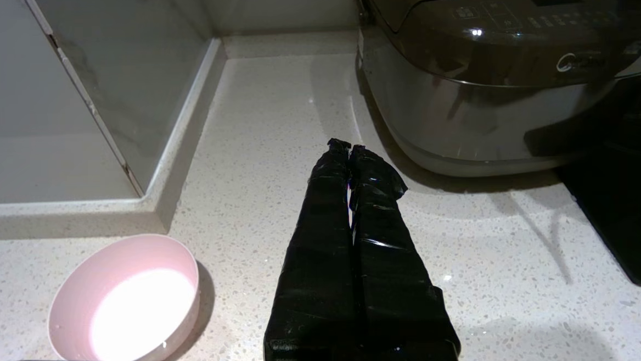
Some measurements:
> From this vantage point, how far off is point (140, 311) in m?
It's about 0.310 meters away.
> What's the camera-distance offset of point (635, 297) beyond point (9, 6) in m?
By about 0.104 meters.
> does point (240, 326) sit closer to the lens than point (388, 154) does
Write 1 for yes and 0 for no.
1
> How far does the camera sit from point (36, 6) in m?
Roughly 0.217 meters.
